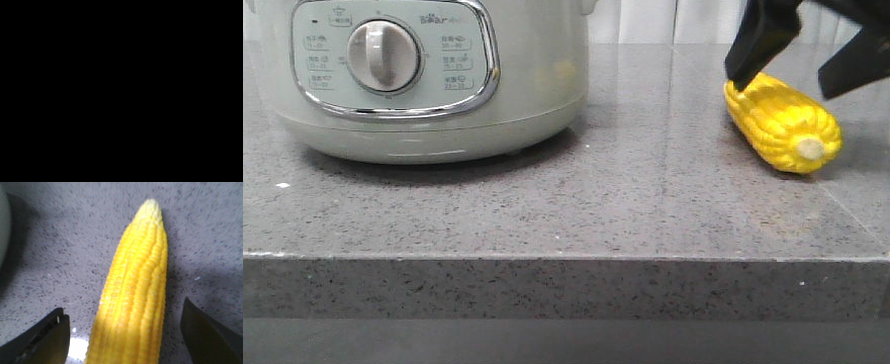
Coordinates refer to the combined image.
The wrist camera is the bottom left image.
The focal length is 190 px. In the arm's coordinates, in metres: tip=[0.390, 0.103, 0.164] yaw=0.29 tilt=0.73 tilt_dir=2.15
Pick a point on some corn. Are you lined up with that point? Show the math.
Corn: at (136, 288)
Going straight down, the gripper lands at: (128, 320)
Error right in the image ≈ 0.007 m
Error up in the image ≈ 0.022 m
Image right, in the arm's axes = (cos(yaw), sin(yaw)) = (cos(0.29), sin(0.29)) = (0.958, 0.286)
Image up, in the arm's axes = (-sin(yaw), cos(yaw)) = (-0.286, 0.958)
Move = error right · image right + error up · image up = 0.007 · (0.958, 0.286) + 0.022 · (-0.286, 0.958) = (0.000, 0.023) m
Goal = tip + move = (0.390, 0.103) + (0.000, 0.023) = (0.390, 0.126) m
Length of the move = √(0.000² + 0.023²) = 0.023 m
Lined up (within 0.02 m)? 0.023 ≥ 0.02, so no
